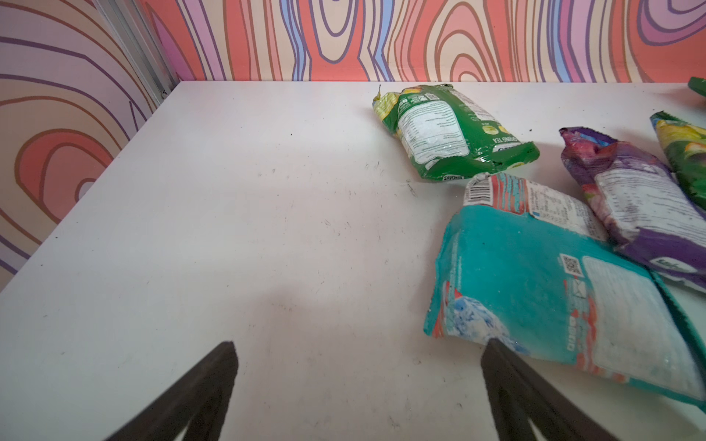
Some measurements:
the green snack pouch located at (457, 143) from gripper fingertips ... 0.20 m.
